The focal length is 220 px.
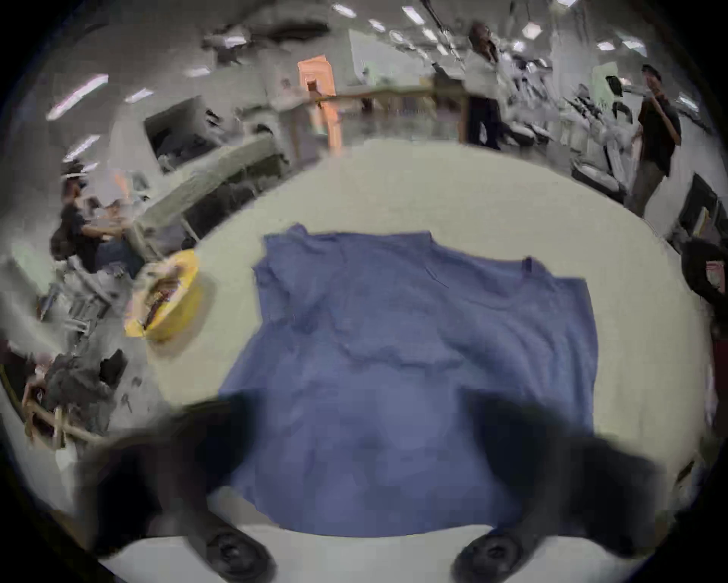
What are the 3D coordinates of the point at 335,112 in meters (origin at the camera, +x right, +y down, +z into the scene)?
(-0.872, -5.486, 5.035)

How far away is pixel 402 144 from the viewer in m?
0.746

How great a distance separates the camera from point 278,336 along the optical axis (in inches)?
9.11

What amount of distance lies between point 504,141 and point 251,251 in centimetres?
375.3

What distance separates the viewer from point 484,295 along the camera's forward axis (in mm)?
242

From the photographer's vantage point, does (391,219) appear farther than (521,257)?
Yes

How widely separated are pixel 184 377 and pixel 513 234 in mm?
556

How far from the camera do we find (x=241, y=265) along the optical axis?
0.340m

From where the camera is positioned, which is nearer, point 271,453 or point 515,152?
point 271,453

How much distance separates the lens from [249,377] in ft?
0.662

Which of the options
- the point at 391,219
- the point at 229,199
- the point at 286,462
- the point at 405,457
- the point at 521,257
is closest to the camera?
the point at 405,457

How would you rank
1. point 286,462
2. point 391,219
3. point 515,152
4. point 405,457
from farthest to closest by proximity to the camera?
point 515,152, point 391,219, point 286,462, point 405,457

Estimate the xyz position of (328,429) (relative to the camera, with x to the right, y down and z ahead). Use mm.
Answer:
(-32, 123, 167)

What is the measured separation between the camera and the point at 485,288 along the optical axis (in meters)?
0.247

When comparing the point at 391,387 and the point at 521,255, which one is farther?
the point at 521,255

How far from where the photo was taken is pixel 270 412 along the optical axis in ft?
0.586

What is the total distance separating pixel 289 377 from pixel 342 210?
1.096 feet

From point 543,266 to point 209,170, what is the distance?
1532 mm

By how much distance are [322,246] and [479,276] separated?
0.232 metres

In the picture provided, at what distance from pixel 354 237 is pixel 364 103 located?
22.251 feet

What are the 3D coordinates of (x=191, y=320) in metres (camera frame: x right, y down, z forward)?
(-0.276, 0.045, 0.271)

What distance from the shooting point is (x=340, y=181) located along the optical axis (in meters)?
0.527

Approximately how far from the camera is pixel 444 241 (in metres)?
0.314
